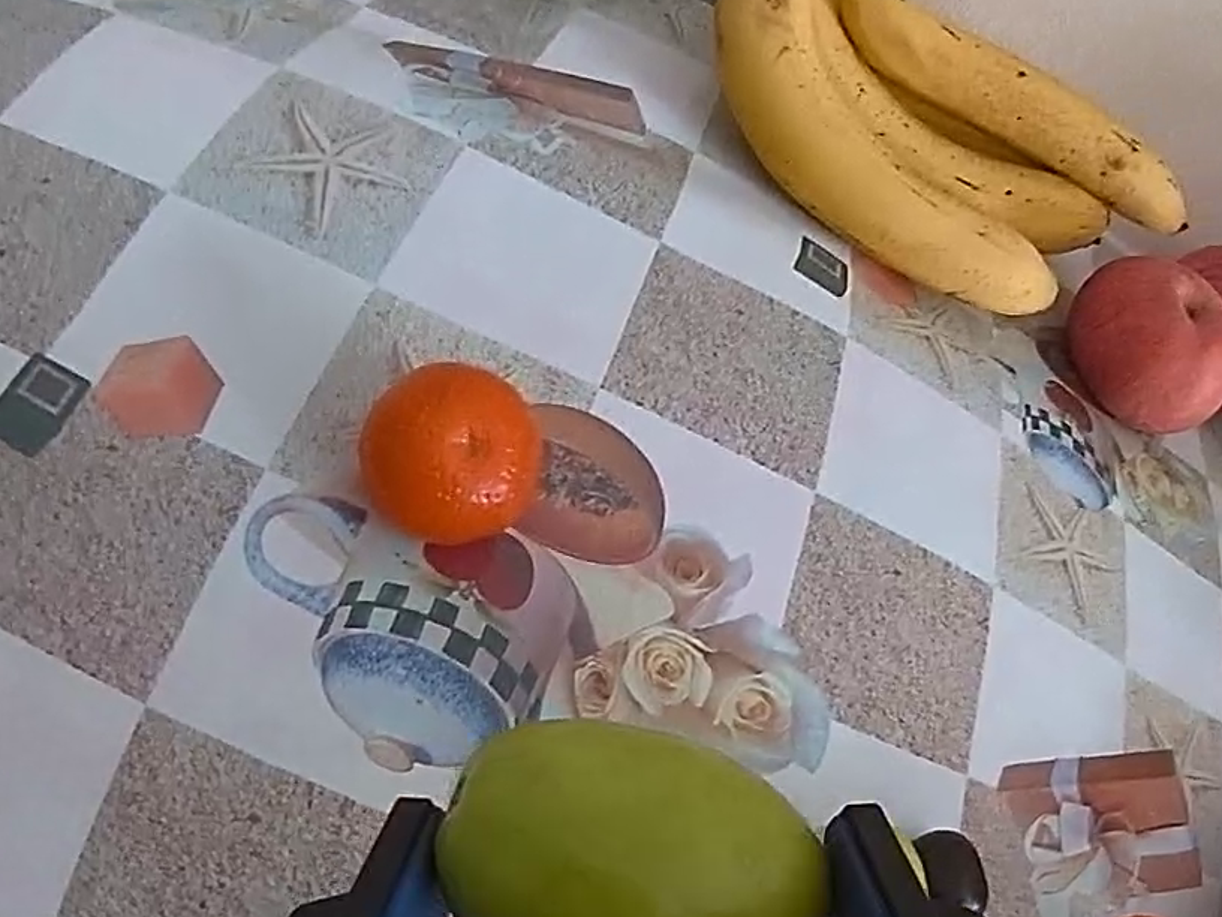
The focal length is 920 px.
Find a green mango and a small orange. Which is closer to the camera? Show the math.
Green mango: at (623, 871), depth ≈ 9.6 cm
Small orange: at (448, 438), depth ≈ 18.2 cm
Depths: 9.6 < 18.2
Answer: green mango
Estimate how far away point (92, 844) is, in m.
0.153
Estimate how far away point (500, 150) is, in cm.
25.7
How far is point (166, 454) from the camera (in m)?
0.189
